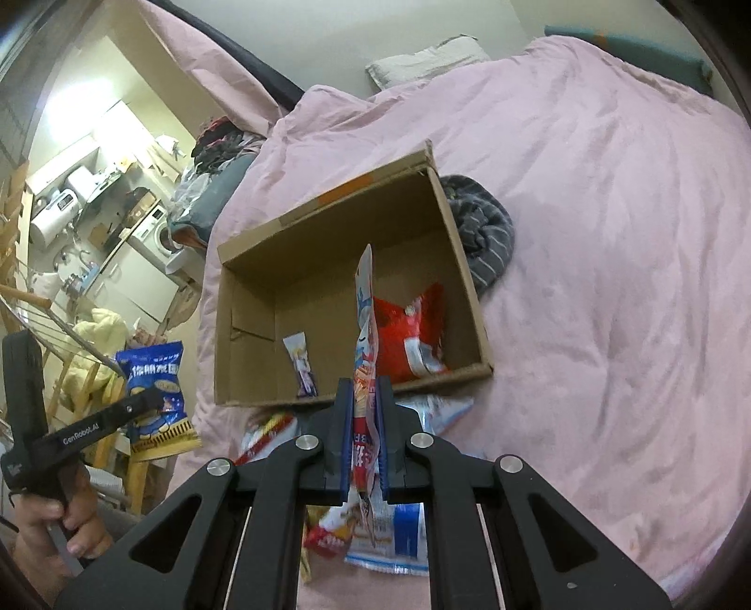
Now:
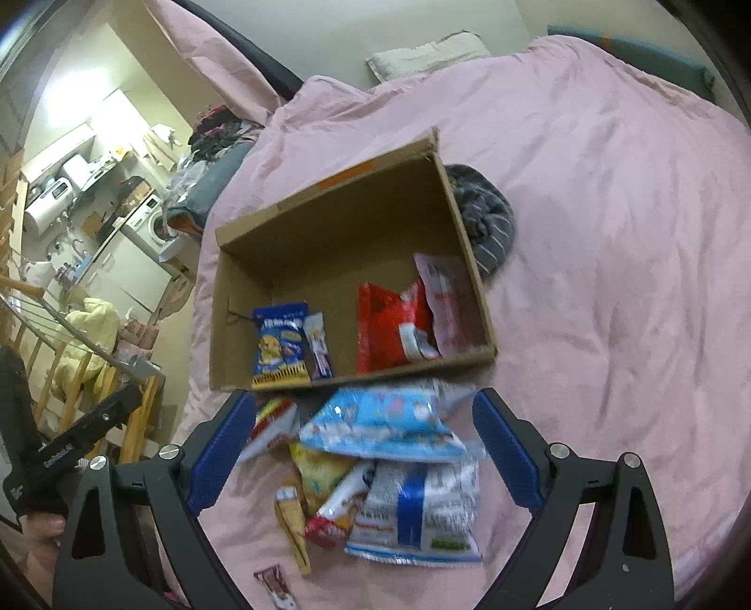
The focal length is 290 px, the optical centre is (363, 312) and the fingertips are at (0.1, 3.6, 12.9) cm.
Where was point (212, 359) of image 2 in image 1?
[217, 374]
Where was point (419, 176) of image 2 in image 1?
[414, 190]
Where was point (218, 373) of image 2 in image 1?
[222, 388]
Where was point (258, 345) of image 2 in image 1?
[262, 360]
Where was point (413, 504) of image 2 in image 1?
[409, 516]
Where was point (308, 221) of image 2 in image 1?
[308, 238]
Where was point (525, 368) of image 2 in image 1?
[523, 381]
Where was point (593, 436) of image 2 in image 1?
[591, 448]
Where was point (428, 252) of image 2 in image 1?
[428, 266]
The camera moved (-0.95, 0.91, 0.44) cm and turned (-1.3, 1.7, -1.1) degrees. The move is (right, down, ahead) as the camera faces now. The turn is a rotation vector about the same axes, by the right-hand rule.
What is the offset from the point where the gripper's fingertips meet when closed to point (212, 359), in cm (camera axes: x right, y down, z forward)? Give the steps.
Same point in image 1: (217, 374)
Lens distortion: too large to triangulate
Estimated depth ≈ 28.7 cm
Right of the camera ≈ -16.7 cm
Down from the camera ≈ 5.2 cm
From the fingertips = (right, down, depth) − fingertips = (-16.7, 5.2, 28.7) − (0.1, 3.6, 12.9) = (-16.8, 1.6, 15.8) cm
Between the fingers? no
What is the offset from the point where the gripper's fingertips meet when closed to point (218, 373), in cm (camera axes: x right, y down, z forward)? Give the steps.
Same point in image 1: (222, 388)
Lens distortion: too large to triangulate
Estimated depth ≈ 28.8 cm
Right of the camera ≈ -16.2 cm
Down from the camera ≈ 6.8 cm
From the fingertips = (right, down, depth) − fingertips = (-16.2, 6.8, 28.8) − (0.1, 3.6, 12.9) = (-16.3, 3.2, 15.9) cm
Between the fingers? no
